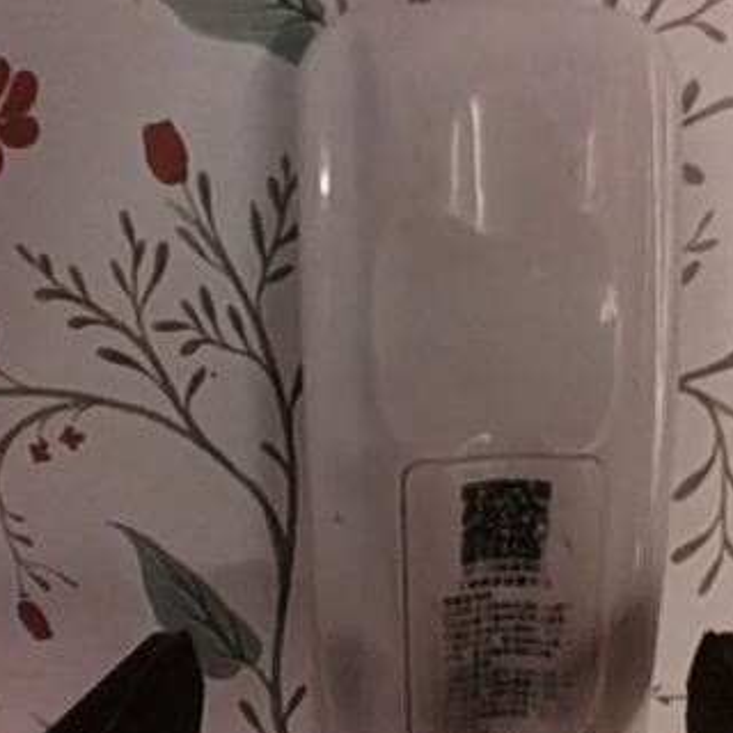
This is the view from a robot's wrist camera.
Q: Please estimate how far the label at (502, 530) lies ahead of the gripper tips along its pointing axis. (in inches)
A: 0.3 in
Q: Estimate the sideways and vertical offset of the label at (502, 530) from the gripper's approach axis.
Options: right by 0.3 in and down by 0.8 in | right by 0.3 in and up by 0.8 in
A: right by 0.3 in and up by 0.8 in
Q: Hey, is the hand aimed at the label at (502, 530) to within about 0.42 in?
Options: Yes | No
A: No
